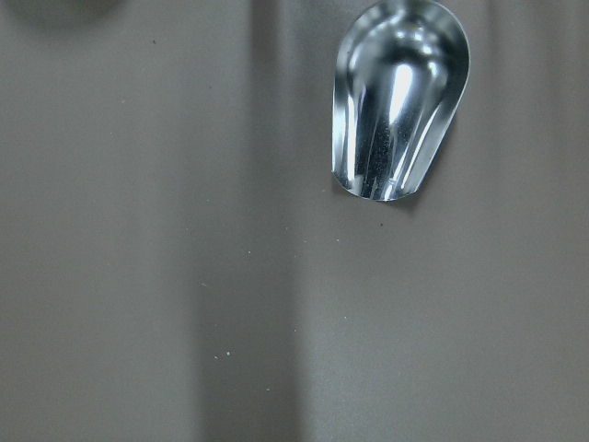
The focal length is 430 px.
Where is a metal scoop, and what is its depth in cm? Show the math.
Pixel: (403, 59)
Edges: (334, 94), (457, 104)
Span in pixels = sqrt((457 - 334)**2 + (104 - 94)**2) = 123 px
True span ~ 9.2 cm
Depth = focal length * true span / span in pixels = 430 * 9.2 / 123 = 32.2 cm
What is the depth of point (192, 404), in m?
0.359
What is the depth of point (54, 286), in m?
0.372
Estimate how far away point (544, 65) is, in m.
0.343
